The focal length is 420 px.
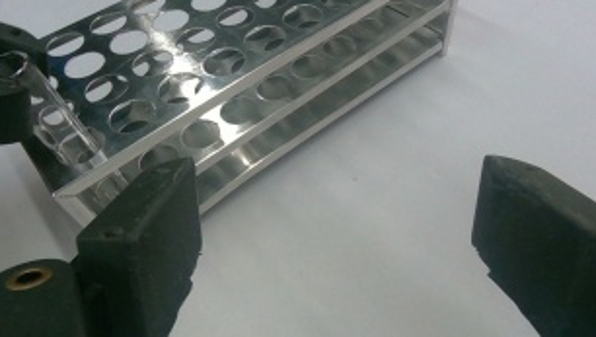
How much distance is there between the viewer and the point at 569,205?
0.248ft

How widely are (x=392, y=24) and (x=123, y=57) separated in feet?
0.486

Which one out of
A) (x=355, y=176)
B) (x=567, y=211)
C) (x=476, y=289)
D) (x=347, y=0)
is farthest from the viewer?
(x=355, y=176)

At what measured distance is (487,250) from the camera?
95 mm

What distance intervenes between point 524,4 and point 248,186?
253mm

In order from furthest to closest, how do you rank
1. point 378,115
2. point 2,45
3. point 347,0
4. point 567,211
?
1. point 378,115
2. point 347,0
3. point 2,45
4. point 567,211

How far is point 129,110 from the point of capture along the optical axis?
0.180 m

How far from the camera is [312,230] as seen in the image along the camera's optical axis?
21.8 centimetres

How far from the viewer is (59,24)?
358 millimetres

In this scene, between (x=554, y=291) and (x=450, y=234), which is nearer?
(x=554, y=291)

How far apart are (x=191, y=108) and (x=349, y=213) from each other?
9.7cm

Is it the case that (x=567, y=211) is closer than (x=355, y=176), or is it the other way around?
(x=567, y=211)

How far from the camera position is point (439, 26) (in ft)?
0.913

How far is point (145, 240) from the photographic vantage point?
0.072 meters

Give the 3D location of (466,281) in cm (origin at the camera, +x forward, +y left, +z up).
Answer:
(19.4, -7.9, -5.3)

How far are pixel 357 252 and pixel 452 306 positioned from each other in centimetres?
5.0

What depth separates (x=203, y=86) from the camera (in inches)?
7.22

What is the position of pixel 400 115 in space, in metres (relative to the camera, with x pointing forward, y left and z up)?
(0.263, -0.063, 0.032)

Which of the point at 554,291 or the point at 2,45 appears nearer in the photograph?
the point at 554,291

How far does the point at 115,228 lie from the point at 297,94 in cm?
16.0

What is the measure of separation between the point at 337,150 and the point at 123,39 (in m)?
0.126

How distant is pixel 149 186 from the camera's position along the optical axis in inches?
3.38

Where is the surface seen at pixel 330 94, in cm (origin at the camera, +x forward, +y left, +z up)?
(24.9, -1.9, 4.3)
